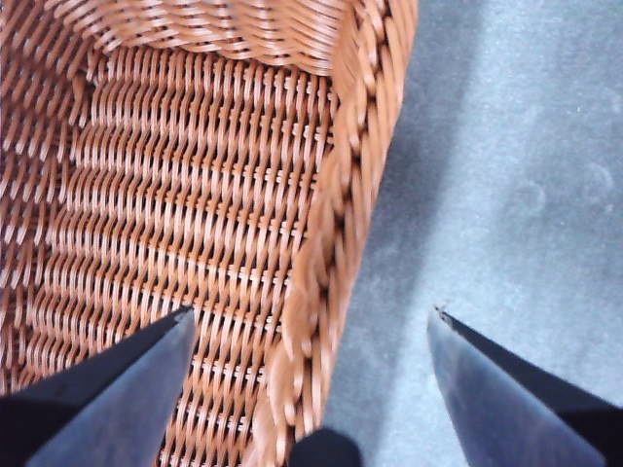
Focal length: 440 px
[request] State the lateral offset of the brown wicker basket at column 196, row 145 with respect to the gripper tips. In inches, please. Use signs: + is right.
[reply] -2.2
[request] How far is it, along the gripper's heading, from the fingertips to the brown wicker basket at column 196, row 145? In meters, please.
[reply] 0.088
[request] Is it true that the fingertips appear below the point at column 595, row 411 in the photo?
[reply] no
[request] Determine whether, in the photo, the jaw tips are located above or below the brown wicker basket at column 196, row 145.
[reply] below
